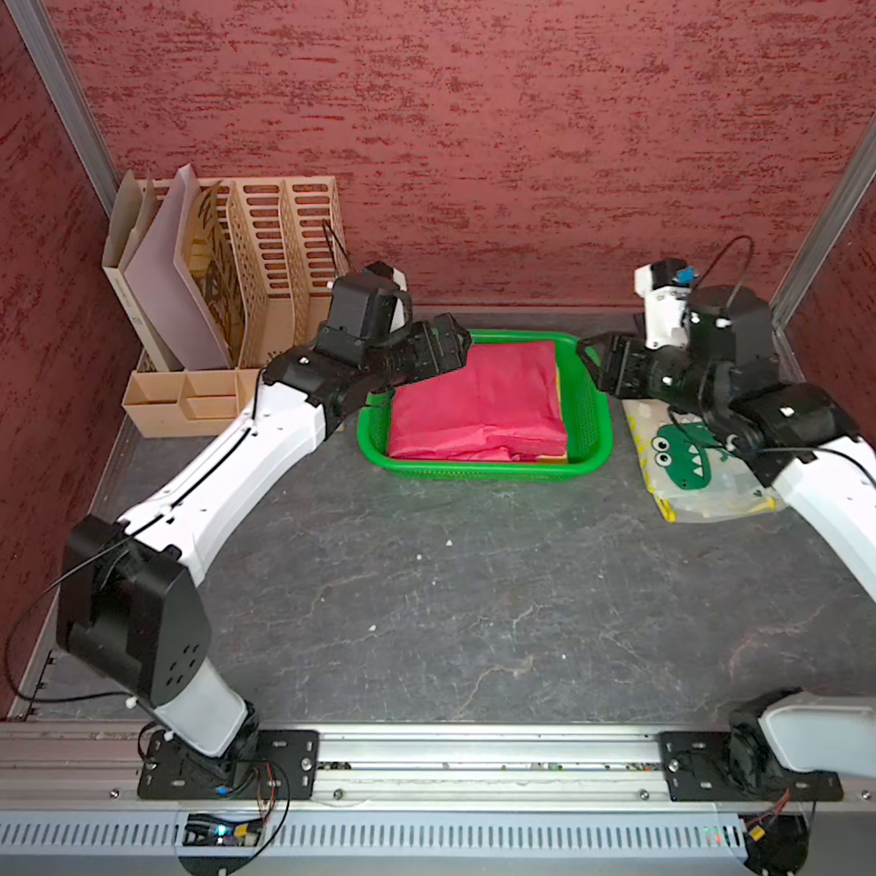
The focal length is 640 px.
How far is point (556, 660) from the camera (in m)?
0.833
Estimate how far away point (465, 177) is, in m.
1.046
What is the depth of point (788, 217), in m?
1.107
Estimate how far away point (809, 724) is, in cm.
59.0
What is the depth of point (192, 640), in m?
0.473
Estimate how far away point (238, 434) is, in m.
0.526
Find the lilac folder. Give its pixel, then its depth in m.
(184, 336), 0.976 m
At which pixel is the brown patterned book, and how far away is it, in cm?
(212, 261), 103.2 cm
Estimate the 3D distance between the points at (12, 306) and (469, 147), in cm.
67.5
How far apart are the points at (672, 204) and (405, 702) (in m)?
0.868
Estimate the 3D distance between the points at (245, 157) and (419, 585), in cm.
70.6
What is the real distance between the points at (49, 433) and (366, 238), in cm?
58.2
